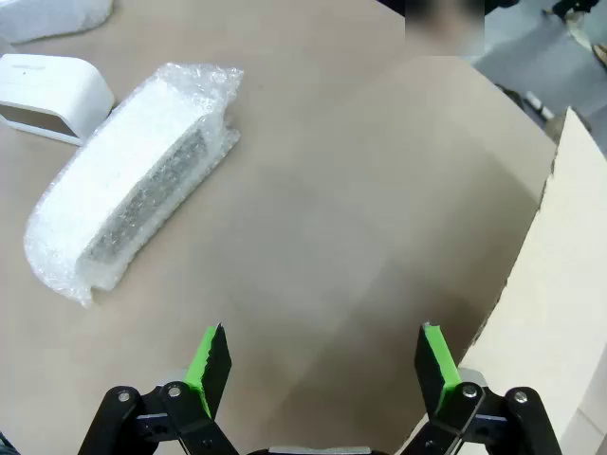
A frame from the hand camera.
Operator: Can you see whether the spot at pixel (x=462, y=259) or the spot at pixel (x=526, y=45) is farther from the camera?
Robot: The spot at pixel (x=526, y=45)
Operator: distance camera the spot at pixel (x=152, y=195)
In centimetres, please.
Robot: 20 cm
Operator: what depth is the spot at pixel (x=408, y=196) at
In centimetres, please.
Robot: 27 cm
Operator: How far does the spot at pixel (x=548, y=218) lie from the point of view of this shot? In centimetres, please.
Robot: 15 cm
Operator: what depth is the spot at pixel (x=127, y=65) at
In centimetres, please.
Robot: 27 cm
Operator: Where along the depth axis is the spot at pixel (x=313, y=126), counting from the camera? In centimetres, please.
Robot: 28 cm
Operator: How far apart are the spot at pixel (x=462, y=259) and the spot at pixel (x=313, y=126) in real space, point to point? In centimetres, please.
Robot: 17 cm
